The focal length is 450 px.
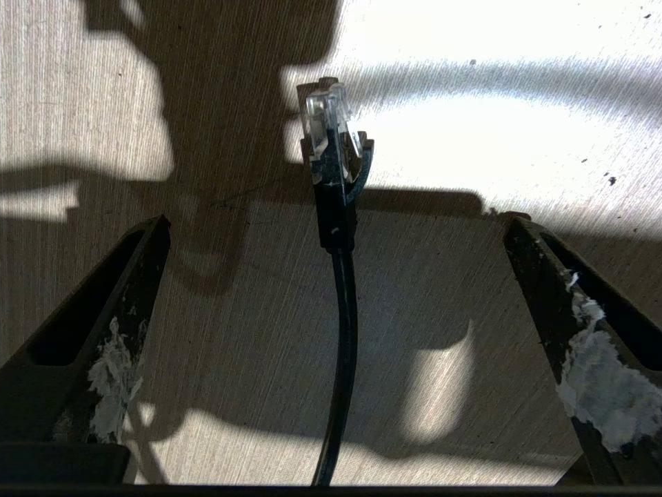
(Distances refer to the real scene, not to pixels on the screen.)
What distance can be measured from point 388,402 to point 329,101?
110 millimetres

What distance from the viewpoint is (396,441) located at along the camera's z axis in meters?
0.175

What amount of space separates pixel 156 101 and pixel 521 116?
9.8cm

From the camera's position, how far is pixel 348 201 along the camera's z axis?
0.124 metres

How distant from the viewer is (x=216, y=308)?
0.501 feet

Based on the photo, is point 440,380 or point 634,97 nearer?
point 634,97

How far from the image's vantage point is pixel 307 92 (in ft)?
0.389

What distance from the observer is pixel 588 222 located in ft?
0.433

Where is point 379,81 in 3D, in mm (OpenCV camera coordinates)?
(12, -43, 117)

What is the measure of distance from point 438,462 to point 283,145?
0.450ft

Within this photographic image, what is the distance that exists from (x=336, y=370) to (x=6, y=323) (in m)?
0.126

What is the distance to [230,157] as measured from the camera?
0.421ft

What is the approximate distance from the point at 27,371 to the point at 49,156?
0.280 feet

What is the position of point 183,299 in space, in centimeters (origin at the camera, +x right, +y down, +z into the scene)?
(-5.1, 1.8, 15.2)

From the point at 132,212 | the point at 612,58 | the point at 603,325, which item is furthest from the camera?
the point at 132,212

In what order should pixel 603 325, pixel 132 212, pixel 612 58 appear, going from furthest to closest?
pixel 132 212
pixel 612 58
pixel 603 325

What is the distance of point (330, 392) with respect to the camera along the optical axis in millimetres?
166

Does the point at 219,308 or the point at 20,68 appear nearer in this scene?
the point at 20,68

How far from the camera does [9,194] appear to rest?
5.40 inches

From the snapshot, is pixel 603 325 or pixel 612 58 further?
pixel 612 58

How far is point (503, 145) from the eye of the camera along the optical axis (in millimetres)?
123

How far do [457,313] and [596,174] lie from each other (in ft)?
0.183

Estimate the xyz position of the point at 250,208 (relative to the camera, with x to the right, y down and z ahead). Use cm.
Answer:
(-2.4, -1.2, 13.5)
